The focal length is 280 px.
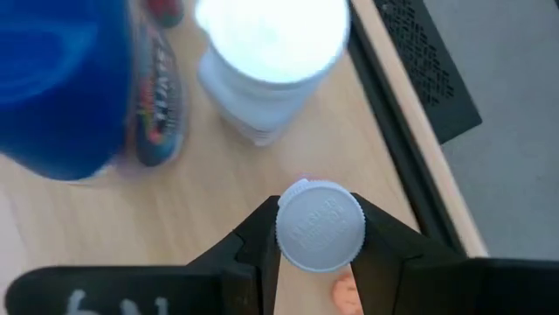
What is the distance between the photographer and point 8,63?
60 millimetres

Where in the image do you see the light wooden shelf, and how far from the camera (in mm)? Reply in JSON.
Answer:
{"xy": [218, 201], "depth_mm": 153}

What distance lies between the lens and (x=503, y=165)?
1136mm

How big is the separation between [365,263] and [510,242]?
139.6cm

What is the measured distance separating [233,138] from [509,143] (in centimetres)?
137.7

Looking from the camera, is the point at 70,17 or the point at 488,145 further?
the point at 488,145

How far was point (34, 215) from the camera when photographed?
0.472 ft

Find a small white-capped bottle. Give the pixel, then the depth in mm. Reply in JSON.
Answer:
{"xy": [319, 224], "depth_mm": 82}

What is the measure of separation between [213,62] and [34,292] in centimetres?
6.3

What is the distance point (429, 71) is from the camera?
50.7 centimetres

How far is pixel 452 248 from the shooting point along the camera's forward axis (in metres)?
0.188

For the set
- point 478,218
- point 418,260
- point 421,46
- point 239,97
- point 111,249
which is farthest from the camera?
point 478,218

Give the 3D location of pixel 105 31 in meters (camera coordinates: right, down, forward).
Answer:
(-0.044, -0.031, 0.069)

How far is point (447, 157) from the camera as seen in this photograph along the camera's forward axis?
3.658 feet

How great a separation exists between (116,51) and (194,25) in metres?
0.096

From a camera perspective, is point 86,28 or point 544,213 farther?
point 544,213

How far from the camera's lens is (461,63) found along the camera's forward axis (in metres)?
1.148

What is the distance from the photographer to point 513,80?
116.6cm

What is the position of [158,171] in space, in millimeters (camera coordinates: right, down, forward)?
(-66, 7, 150)
